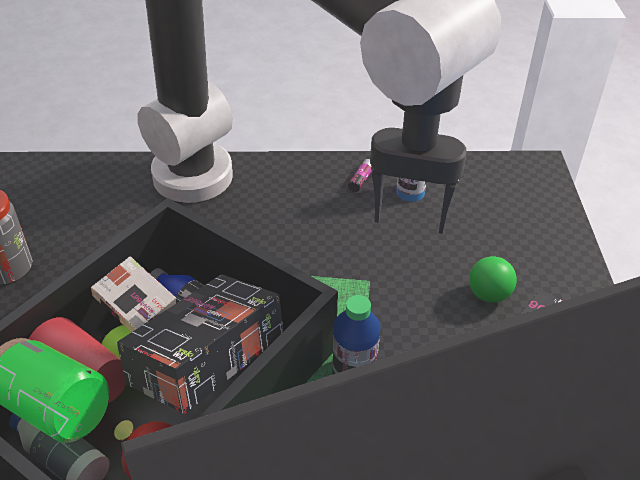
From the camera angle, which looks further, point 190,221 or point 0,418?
point 190,221

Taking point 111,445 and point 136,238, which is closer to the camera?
point 111,445

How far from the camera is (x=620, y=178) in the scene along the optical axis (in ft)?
7.80

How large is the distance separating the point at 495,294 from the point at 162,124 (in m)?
0.56

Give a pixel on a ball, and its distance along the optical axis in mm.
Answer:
(492, 279), 1071 mm

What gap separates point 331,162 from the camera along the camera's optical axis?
135.1 centimetres

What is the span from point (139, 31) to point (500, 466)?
109.24 inches

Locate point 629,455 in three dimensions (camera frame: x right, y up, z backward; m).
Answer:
(0.264, -0.184, -0.652)

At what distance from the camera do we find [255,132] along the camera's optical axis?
2.54 metres

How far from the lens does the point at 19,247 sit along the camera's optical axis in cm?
111.0

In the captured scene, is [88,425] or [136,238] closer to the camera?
[88,425]

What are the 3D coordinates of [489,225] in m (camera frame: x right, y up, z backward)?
(0.274, 0.023, -1.236)

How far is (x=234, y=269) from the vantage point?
106.6 centimetres

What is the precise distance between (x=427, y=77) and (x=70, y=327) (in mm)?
535

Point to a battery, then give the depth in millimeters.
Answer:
(360, 176), 1291 millimeters

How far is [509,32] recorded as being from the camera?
3.03m

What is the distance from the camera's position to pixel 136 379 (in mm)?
868

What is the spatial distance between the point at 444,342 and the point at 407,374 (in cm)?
2.8

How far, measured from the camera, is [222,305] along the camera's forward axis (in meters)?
0.91
